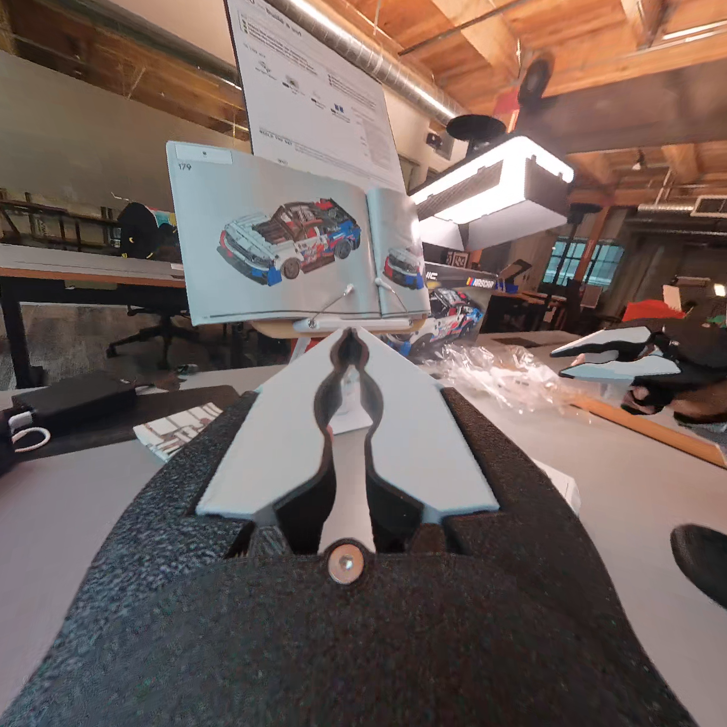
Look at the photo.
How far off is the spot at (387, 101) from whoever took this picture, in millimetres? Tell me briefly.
Measured from the camera, the spot at (387, 101) is 3846 millimetres away.
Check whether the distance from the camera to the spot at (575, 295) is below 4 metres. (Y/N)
Y
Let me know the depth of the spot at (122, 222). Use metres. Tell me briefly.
From where the picture was taken, the spot at (122, 222) is about 2.129 metres away.
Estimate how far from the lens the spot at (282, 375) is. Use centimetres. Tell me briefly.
From where the picture was taken, the spot at (282, 375) is about 10.3 centimetres away.
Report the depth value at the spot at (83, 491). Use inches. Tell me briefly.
The depth of the spot at (83, 491) is 11.6 inches.
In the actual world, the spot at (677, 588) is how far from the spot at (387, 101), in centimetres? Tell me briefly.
The straight-line distance between the spot at (677, 588) and the spot at (387, 101) is 492.8 centimetres.
